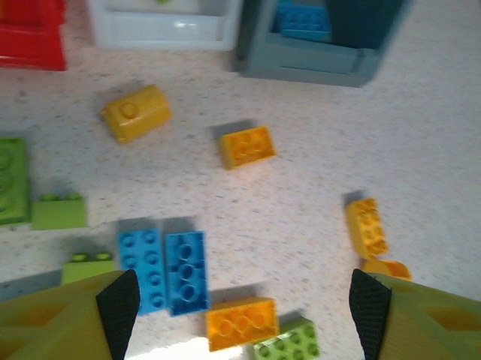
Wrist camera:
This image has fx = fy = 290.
Query: If I add a logo on one half, which half makes it overlap the part of the red bin at (30, 41), right or left?
Result: left
Query: Which side of the frame, right or left, would you cut away to lose the loose blue bricks while keeping the lime brick at (287, 344)?
Result: left
Query: Is the part of the red bin at (30, 41) lost if only the left half of the frame is kept?
Result: no
Query: If this camera image were flipped horizontally twice, which side of the lime brick at (287, 344) would the loose blue bricks be on: left or right?
Result: left
